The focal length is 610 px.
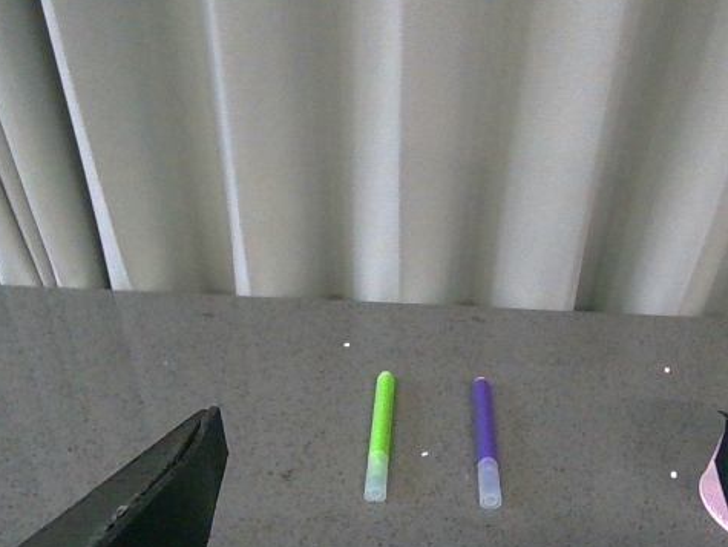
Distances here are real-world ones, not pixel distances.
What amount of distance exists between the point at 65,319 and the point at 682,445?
596 millimetres

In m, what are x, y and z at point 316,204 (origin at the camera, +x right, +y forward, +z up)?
(-0.048, 0.650, 0.071)

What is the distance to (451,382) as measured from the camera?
0.547 m

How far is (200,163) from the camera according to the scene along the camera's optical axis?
2.107 feet

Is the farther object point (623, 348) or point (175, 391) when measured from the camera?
point (623, 348)

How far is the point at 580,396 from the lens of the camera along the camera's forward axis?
52.9 centimetres

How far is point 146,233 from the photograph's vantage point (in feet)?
2.161

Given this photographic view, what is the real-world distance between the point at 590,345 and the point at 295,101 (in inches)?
14.73

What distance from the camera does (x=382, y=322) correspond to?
25.00 inches

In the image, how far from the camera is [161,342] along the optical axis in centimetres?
60.6

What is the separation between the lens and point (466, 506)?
1.382 ft

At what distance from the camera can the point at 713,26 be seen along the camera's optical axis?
0.521m

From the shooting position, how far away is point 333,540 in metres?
0.399

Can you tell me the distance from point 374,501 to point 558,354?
0.836 ft

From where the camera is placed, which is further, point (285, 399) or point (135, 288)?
point (135, 288)

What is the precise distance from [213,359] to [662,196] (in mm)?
472

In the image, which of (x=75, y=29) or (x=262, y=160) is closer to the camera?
(x=75, y=29)

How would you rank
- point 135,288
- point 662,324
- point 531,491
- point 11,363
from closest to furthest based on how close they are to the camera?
point 531,491 → point 11,363 → point 662,324 → point 135,288

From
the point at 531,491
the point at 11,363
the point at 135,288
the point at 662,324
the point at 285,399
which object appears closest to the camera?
the point at 531,491

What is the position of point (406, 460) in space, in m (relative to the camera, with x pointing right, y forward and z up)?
(0.033, 0.461, -0.143)

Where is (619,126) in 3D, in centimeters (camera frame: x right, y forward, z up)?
(24.6, 57.6, 14.1)

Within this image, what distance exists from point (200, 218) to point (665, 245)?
0.498 meters

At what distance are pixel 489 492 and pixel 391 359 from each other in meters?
0.181
